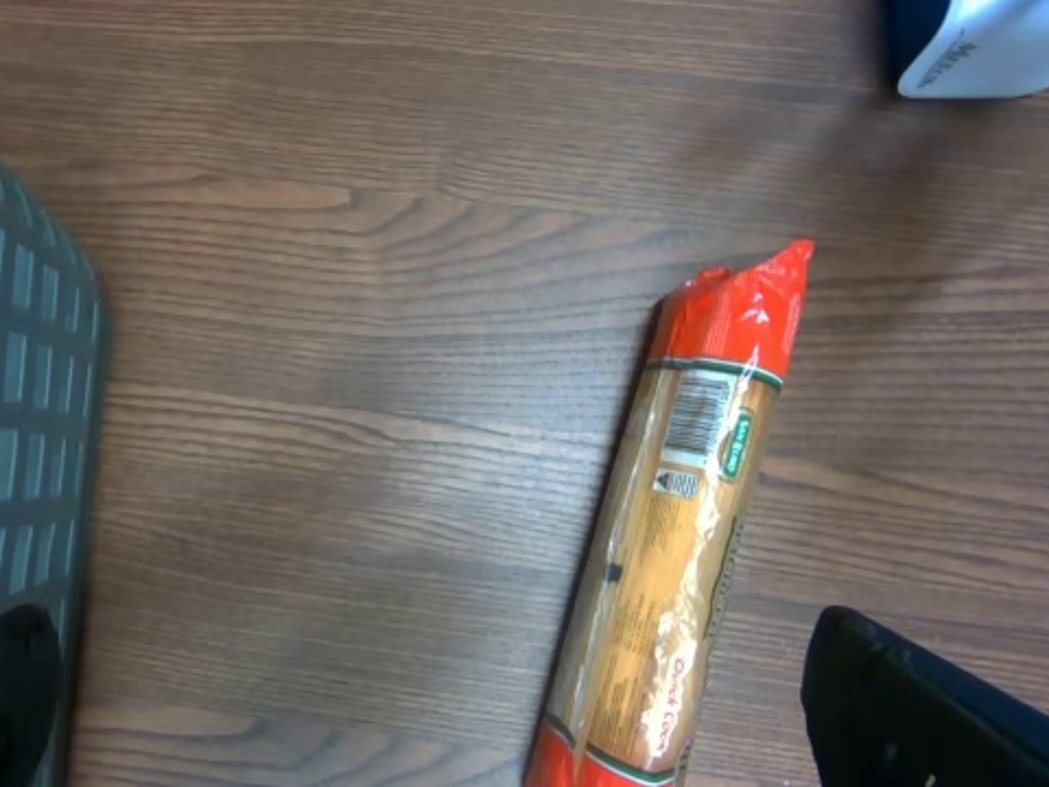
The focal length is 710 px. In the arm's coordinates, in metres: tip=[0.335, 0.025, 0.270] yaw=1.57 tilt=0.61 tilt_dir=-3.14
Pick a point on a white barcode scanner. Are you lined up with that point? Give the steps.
White barcode scanner: at (973, 47)
Spot straight below the gripper: (417, 543)
Gap right in the picture ≈ 0.277 m
Gap up in the picture ≈ 0.249 m
Picture right, in the arm's axes = (cos(yaw), sin(yaw)) = (cos(1.57), sin(1.57)) = (0.001, 1.000)
Picture up, in the arm's axes = (-sin(yaw), cos(yaw)) = (-1.000, 0.001)
Move = gap right × picture right + gap up × picture up = 0.277 × (0.001, 1.000) + 0.249 × (-1.000, 0.001) = (-0.249, 0.277) m
New position = tip + move = (0.335, 0.025) + (-0.249, 0.277) = (0.086, 0.302) m
Length of the move = √((-0.249)² + 0.277²) = 0.372 m
Lined up (within 0.02 m)? 0.372 ≥ 0.02, so no
